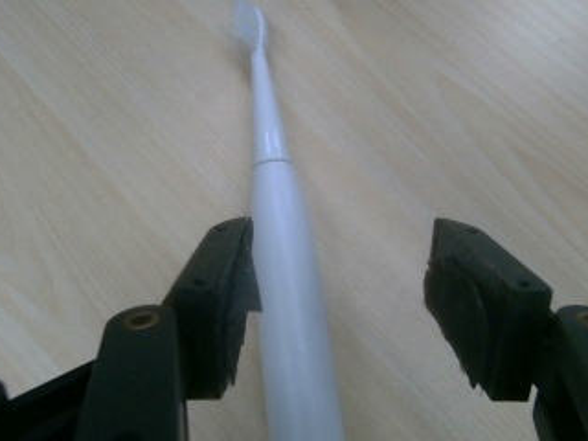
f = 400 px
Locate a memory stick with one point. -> Not in view.
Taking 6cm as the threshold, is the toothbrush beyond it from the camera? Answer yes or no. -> Yes.
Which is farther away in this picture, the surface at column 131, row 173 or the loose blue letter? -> Can't see any loose blue letter.
